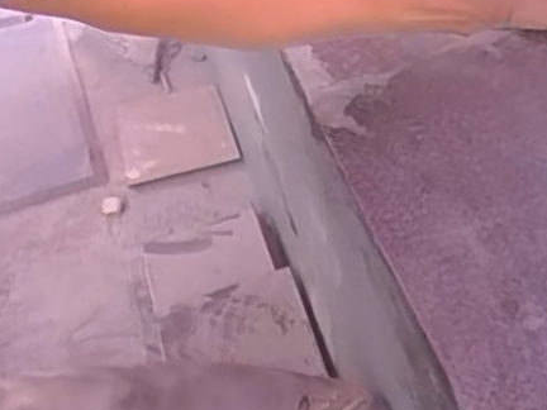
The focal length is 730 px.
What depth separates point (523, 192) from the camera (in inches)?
17.65

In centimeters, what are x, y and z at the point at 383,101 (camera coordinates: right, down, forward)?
(8.2, -7.8, 53.1)

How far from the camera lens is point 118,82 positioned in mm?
1300

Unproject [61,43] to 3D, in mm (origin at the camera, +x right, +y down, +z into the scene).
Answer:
(-400, -311, 1392)

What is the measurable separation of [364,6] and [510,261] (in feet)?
0.628

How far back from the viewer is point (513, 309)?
0.408m

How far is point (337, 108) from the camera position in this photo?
54.5cm

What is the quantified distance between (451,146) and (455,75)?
74mm

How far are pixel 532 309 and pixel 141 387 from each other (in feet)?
0.887

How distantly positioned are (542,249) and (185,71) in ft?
3.162

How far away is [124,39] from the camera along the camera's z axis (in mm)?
1336

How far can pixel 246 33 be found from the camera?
1.523 ft

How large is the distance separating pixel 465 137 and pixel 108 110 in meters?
0.854

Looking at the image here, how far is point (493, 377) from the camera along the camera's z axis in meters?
0.390

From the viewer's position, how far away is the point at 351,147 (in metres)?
0.511

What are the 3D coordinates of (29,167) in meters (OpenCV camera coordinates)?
(-0.374, -0.062, 1.159)

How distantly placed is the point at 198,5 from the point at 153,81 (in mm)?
879

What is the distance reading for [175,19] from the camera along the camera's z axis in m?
0.434
